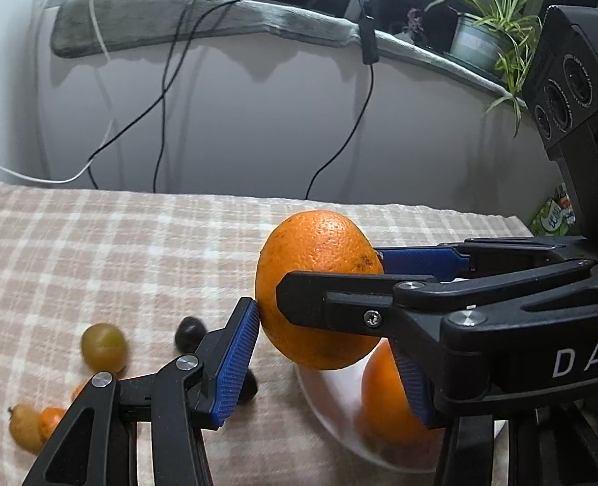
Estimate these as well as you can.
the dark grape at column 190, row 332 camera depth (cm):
17.5
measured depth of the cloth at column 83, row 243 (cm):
21.6
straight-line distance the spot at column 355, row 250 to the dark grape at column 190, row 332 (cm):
11.9
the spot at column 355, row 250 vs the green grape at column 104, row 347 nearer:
spot at column 355, row 250
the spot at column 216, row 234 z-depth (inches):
10.5
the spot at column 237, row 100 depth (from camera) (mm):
384
